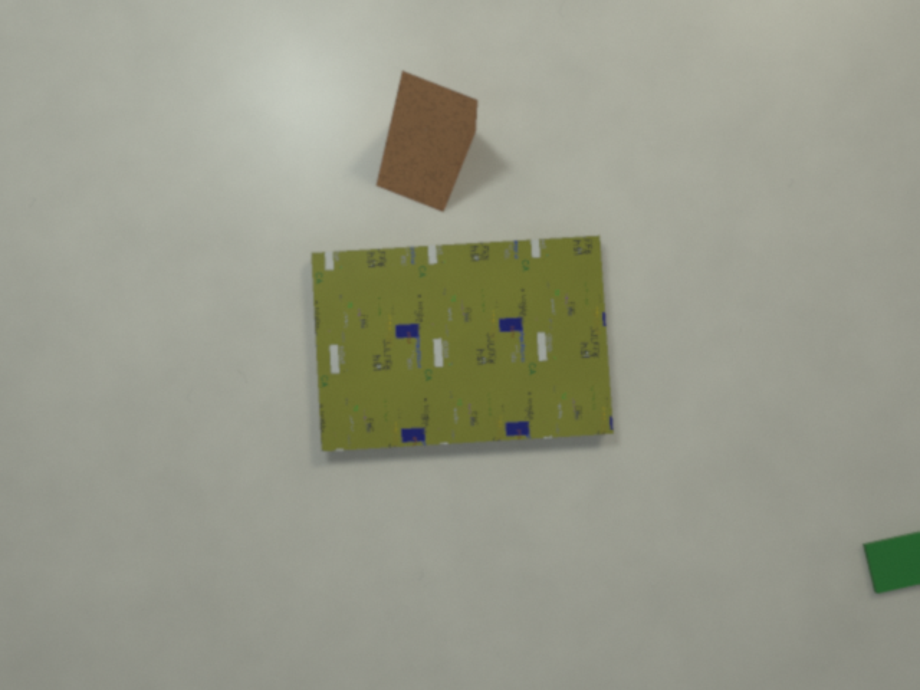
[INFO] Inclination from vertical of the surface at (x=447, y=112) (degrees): 44°
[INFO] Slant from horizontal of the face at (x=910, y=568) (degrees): 0°
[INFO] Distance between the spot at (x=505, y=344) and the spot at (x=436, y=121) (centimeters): 13.7 cm
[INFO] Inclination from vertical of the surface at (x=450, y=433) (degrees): 90°
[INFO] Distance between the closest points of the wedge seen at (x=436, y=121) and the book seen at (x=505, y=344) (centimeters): 2.2 cm
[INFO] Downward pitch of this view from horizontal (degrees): 87°
